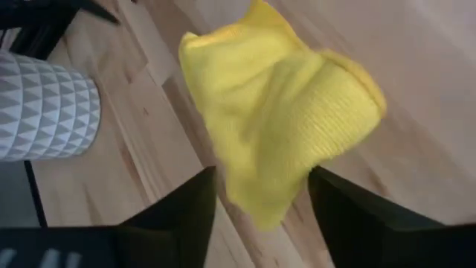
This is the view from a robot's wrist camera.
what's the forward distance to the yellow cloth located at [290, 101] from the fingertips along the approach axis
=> 20 millimeters
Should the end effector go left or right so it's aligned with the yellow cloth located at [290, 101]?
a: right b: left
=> a
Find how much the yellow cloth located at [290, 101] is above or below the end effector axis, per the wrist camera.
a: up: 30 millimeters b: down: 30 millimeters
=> a
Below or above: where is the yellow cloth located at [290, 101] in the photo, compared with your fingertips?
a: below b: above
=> b
